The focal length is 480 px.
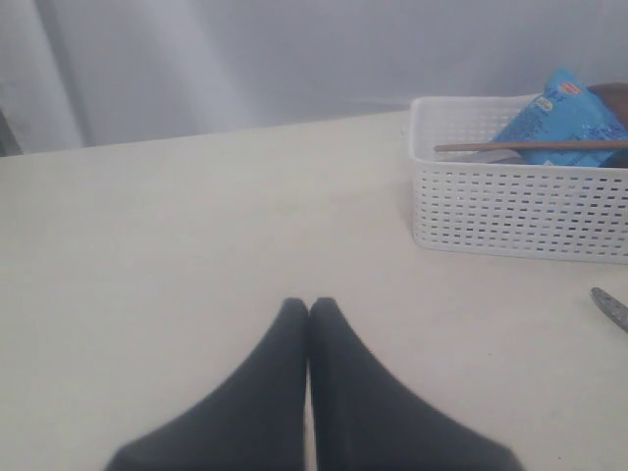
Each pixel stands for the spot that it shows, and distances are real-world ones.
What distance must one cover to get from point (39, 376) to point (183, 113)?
42.2cm

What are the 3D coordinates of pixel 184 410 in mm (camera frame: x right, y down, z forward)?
(-83, 128, 317)

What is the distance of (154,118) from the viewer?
26.67 inches

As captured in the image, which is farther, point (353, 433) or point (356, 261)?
point (356, 261)

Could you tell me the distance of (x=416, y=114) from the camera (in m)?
0.480

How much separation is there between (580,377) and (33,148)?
688 millimetres

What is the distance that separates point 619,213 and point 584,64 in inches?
19.03

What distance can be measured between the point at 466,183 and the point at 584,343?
0.141 metres

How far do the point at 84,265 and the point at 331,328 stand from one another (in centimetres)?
41.3

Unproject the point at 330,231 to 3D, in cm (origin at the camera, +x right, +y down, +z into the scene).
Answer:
(1.8, 1.7, 47.3)

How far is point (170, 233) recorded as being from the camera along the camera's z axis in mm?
486

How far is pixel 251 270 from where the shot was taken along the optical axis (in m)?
0.430

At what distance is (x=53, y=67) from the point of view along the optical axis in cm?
61.5

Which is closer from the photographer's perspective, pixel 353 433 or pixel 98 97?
pixel 353 433

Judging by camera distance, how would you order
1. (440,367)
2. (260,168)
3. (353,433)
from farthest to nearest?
(260,168)
(440,367)
(353,433)

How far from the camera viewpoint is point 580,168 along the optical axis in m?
0.351

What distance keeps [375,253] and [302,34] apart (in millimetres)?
355

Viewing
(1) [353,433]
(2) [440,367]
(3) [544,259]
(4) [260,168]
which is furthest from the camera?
(4) [260,168]

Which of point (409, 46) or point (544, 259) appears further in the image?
point (409, 46)

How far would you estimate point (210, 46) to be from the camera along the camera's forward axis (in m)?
0.637

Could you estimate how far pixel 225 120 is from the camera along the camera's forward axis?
699 millimetres

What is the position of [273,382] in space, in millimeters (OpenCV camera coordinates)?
(-6, 27, 77)

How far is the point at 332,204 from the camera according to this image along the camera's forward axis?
1.682 ft
